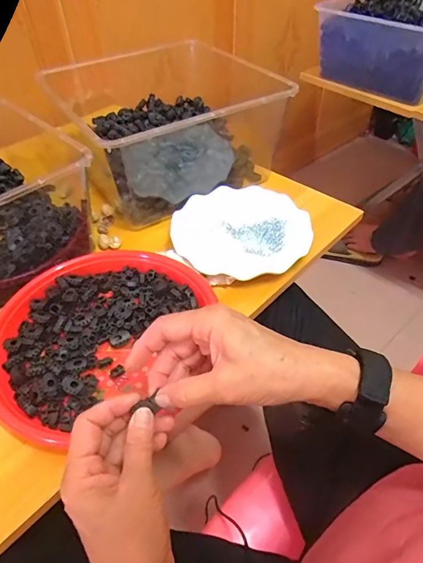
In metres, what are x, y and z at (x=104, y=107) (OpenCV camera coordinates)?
(-0.236, -0.384, 0.887)

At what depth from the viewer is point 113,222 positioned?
0.60 meters

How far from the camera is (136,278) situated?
1.604ft

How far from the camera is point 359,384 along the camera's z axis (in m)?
0.28

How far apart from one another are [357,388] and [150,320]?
24.2 centimetres

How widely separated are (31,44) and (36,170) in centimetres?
25.3

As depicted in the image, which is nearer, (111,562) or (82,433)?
(111,562)

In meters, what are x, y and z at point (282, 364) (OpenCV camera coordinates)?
(0.049, 0.057, 0.275)

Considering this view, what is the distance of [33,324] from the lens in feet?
1.45

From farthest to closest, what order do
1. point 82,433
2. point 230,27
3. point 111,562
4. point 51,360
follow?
point 230,27
point 51,360
point 82,433
point 111,562

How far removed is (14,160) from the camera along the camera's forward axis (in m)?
0.69

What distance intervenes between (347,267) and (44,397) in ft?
3.42

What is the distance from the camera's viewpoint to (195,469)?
2.217 feet

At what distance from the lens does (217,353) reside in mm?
292

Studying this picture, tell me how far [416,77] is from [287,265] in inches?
22.78

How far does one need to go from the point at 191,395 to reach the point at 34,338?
230 mm

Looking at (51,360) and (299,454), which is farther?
(299,454)

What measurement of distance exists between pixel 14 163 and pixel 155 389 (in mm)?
554

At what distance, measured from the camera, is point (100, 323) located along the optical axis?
44.7 centimetres

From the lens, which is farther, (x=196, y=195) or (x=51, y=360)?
(x=196, y=195)

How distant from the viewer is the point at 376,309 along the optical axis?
1163mm

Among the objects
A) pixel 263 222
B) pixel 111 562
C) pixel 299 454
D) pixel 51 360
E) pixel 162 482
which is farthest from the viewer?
pixel 162 482

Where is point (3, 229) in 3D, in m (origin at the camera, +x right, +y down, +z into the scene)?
(-0.296, -0.074, 0.574)
